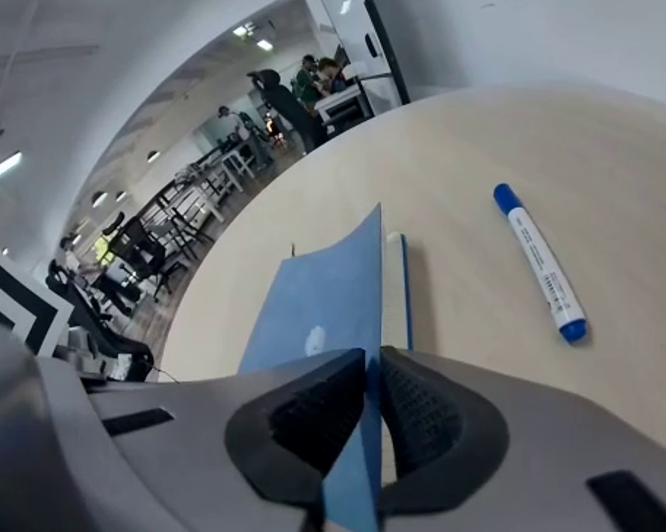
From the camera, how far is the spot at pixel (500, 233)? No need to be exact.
6in
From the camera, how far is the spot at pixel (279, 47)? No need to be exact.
142in
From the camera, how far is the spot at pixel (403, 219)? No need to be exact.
8in
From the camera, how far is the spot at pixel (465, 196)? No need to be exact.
7in
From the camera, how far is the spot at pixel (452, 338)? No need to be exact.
5in
